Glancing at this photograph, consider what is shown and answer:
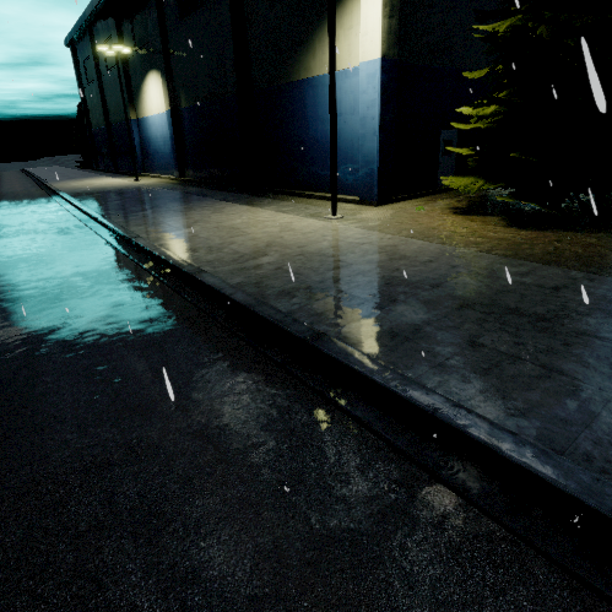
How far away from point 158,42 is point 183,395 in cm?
3048

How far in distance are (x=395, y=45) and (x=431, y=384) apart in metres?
13.7

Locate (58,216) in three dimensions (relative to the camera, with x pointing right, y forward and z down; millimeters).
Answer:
(-11361, 17053, -4112)

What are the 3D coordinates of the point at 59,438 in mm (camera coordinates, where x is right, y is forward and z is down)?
(-2595, 4119, 1380)

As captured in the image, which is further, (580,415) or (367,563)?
(580,415)

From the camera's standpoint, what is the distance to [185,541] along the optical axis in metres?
3.10

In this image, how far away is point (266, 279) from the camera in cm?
763

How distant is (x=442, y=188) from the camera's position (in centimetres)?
1782

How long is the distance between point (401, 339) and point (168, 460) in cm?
314

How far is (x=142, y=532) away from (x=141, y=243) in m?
8.83

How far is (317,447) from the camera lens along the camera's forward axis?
396 centimetres

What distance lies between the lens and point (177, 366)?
5341 mm

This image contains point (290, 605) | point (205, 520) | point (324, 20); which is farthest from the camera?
point (324, 20)

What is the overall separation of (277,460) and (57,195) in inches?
1076

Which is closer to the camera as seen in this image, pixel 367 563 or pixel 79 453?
pixel 367 563

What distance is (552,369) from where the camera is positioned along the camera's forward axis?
4.59m

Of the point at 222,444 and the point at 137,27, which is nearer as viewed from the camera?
the point at 222,444

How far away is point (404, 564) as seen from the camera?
295 centimetres

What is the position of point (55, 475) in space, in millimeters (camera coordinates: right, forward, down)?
(-2338, 3685, 1566)

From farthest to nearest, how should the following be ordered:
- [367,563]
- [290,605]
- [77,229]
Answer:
[77,229], [367,563], [290,605]

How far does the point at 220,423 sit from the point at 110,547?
4.79 feet

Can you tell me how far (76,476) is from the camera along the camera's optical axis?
3.67 meters

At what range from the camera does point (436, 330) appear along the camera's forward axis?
5.50m
